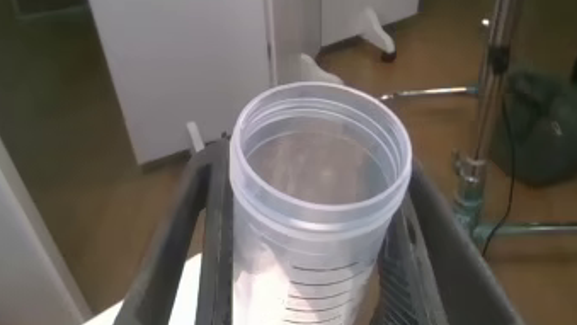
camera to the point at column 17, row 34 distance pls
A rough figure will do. 215 centimetres
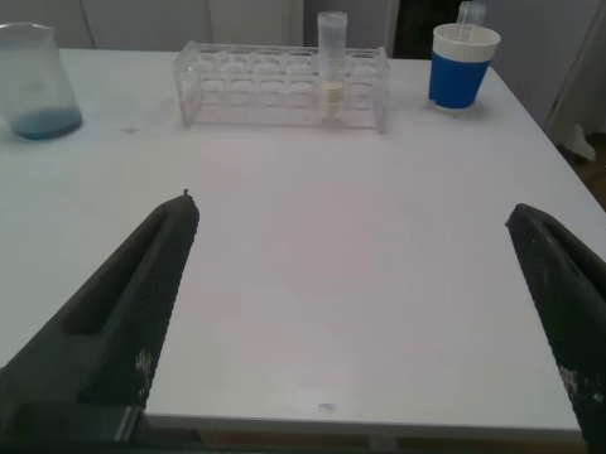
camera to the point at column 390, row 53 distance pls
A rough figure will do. 120 centimetres
